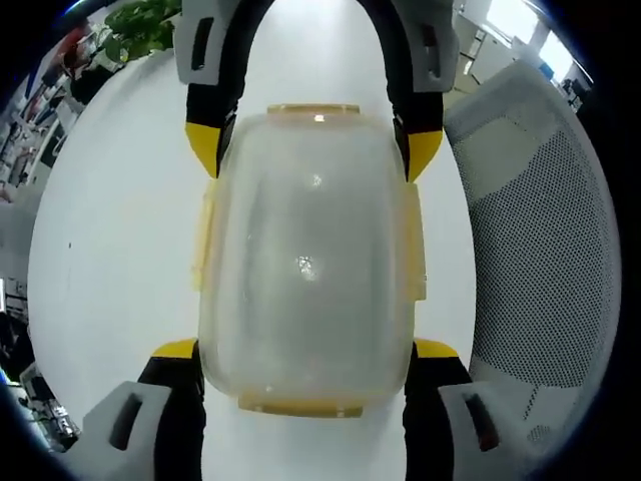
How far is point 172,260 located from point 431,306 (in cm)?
24.5

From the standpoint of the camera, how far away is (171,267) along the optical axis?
17.3cm

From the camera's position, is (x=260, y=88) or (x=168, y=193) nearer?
(x=168, y=193)

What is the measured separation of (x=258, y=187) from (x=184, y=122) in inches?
8.14

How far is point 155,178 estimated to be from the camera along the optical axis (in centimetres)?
19.9

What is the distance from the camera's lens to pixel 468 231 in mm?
175

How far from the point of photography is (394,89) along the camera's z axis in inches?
3.11

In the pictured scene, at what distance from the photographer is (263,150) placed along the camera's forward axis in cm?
14.4

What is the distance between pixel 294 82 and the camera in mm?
229

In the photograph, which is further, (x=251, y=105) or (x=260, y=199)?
(x=251, y=105)

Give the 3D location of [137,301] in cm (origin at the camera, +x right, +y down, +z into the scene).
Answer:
(-19.5, 6.4, 16.5)

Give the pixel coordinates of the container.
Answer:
[305,271]

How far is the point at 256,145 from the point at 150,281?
172 mm

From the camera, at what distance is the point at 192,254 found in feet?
0.57

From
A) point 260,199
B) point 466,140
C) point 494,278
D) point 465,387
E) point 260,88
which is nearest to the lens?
point 465,387

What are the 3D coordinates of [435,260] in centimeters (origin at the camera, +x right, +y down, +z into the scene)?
(10.8, 1.5, 17.0)

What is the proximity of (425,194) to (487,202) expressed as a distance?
95mm

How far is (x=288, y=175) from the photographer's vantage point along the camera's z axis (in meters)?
0.14
